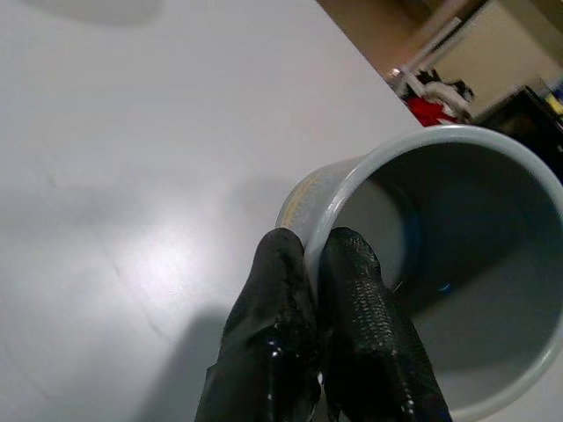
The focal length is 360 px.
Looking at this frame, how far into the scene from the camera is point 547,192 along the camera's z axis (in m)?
0.092

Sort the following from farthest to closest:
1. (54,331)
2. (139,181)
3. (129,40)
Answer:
(129,40) → (139,181) → (54,331)

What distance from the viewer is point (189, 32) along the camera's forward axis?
300mm

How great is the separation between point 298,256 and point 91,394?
0.121m

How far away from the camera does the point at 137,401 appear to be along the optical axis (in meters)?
0.148

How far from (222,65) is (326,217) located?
0.259 meters

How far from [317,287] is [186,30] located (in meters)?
0.291

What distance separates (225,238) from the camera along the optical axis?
0.703 ft

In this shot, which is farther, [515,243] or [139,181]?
[139,181]

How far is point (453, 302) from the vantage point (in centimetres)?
14.0

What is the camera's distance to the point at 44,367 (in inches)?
5.46

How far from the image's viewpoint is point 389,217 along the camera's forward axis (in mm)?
165

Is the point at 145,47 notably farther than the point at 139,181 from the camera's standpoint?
Yes

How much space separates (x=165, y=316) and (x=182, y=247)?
3.9cm

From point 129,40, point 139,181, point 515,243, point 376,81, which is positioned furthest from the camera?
point 376,81

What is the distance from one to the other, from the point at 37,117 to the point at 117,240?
3.17 inches

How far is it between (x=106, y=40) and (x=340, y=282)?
0.833 ft

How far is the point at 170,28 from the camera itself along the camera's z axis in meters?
0.288

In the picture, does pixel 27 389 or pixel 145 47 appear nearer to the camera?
pixel 27 389

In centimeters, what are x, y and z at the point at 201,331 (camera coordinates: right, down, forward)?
(-4.0, 6.1, 17.7)

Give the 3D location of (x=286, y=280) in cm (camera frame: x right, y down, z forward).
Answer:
(0.1, 1.4, 6.7)

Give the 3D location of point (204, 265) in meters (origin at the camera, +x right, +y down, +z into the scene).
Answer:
(-0.043, 0.031, 0.197)

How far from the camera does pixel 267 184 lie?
0.259 m
